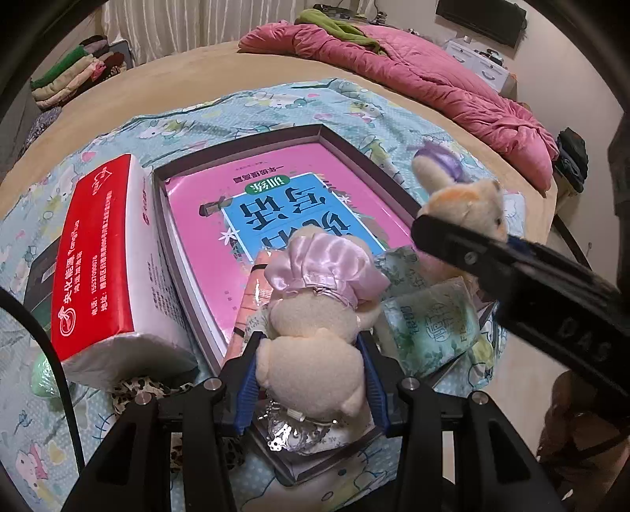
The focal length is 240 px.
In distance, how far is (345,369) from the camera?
0.091 m

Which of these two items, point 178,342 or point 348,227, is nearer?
point 178,342

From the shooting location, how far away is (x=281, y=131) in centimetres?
26.7

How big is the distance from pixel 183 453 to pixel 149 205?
0.632 feet

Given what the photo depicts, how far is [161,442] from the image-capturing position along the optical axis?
0.053m

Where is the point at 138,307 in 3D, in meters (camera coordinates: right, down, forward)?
(-0.085, 0.016, 0.095)

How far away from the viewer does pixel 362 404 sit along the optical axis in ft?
0.298

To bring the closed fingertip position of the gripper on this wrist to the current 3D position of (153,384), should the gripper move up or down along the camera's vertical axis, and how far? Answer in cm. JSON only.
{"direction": "down", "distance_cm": 2.7}

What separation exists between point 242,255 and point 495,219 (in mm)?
185

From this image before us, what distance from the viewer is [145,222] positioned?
0.471ft

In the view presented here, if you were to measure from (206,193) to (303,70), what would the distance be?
0.618m

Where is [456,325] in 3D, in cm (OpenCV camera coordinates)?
(9.6, 3.3, 13.9)

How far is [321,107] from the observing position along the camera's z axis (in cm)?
37.7

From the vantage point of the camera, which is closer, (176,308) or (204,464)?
(204,464)

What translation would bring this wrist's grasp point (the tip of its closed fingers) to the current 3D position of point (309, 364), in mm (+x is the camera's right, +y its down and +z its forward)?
(-1, 0, -41)

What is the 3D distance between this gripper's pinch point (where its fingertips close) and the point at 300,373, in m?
0.043

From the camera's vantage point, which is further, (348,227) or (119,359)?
(348,227)

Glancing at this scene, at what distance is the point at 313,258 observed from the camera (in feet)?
0.388

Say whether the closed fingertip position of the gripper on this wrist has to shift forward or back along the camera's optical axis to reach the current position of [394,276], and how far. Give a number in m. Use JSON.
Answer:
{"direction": "forward", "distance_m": 0.046}

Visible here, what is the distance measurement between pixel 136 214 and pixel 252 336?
0.120 metres

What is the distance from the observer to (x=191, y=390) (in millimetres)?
72

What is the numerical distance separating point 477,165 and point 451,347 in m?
0.400

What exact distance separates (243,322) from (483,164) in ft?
1.712

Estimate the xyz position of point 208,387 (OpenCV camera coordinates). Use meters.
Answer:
(-0.037, 0.040, 0.074)

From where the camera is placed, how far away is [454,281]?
0.154m

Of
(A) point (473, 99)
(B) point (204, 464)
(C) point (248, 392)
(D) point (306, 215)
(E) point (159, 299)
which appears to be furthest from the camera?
(A) point (473, 99)

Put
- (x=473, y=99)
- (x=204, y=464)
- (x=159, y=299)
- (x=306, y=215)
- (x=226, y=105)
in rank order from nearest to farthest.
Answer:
(x=204, y=464) < (x=159, y=299) < (x=306, y=215) < (x=226, y=105) < (x=473, y=99)
